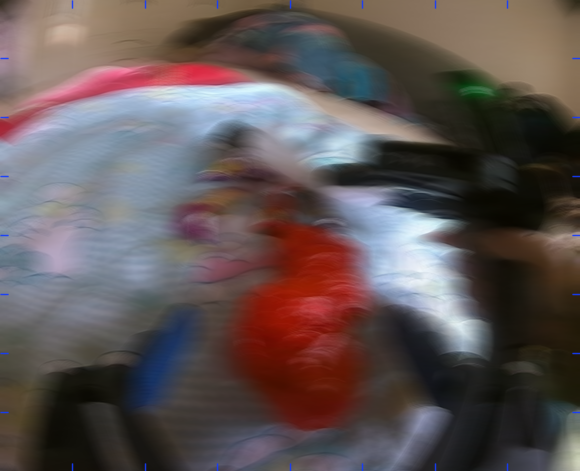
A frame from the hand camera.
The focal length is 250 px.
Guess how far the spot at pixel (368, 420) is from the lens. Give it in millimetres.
106 mm or so.
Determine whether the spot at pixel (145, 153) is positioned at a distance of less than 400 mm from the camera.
Yes.
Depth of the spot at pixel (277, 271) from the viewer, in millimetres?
It's roughly 154 mm from the lens.
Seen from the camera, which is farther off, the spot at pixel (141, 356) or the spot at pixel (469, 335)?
The more distant is the spot at pixel (469, 335).
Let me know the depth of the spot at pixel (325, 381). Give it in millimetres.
That's 82 mm.
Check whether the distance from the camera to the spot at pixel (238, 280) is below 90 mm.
No.
